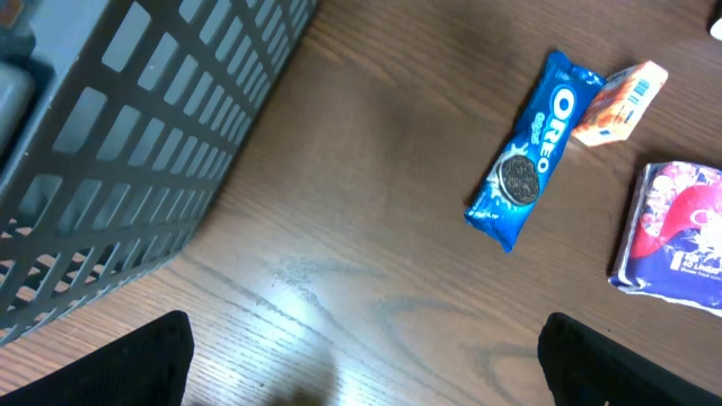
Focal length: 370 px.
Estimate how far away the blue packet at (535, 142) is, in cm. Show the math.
Actual size ≈ 18.9 cm
Endpoints: (486, 231), (578, 67)
Size in the image = √((578 − 486)² + (231 − 67)²) = 188 px
Distance from the camera = focal length × actual size ÷ size in the image = 370 × 18.9 ÷ 188 = 37.2 cm
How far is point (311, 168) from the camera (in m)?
0.371
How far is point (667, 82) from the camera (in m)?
0.378
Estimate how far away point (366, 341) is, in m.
0.364
